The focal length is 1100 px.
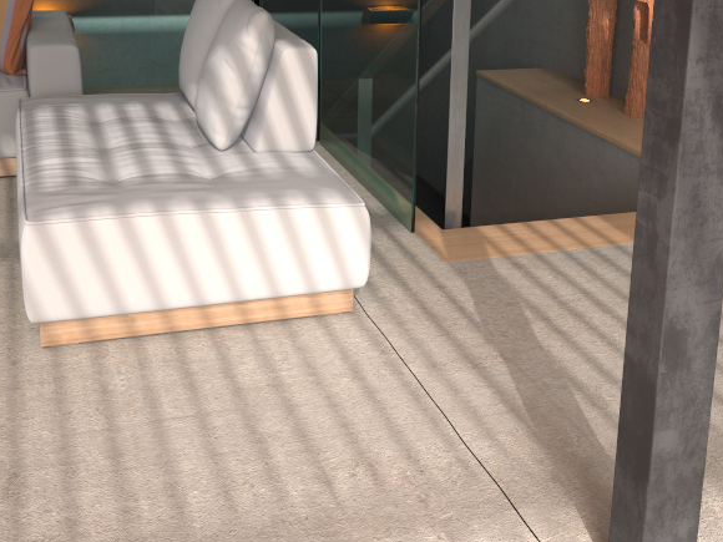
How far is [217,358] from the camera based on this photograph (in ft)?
10.5

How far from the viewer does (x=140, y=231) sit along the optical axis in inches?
123

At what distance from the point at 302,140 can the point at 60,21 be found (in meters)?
1.91

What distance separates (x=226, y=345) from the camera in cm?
326

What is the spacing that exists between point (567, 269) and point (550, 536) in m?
1.57

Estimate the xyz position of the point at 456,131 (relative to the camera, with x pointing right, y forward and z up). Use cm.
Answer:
(37, 420, 54)

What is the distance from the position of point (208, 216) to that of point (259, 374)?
0.47 m

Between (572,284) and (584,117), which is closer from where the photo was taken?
(572,284)

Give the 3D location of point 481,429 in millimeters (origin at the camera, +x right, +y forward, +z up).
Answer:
(304, 2838, -394)

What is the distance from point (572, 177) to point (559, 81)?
108 centimetres

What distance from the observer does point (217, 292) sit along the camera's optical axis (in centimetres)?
326

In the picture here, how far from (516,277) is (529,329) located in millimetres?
422

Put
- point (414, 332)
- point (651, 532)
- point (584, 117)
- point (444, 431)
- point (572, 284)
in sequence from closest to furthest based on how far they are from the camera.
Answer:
point (651, 532)
point (444, 431)
point (414, 332)
point (572, 284)
point (584, 117)

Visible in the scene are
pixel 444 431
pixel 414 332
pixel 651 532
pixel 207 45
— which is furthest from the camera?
pixel 207 45

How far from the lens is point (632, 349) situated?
2.11 m

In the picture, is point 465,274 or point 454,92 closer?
point 465,274

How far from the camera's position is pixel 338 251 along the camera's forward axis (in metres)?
3.33

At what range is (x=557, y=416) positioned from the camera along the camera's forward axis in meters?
2.90

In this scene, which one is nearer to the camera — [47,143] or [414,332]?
[414,332]

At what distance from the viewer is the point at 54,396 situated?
297 cm

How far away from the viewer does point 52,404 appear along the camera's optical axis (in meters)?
2.94

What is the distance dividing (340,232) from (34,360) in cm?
93

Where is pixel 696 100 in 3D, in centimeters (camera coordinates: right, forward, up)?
(57, 185, 29)
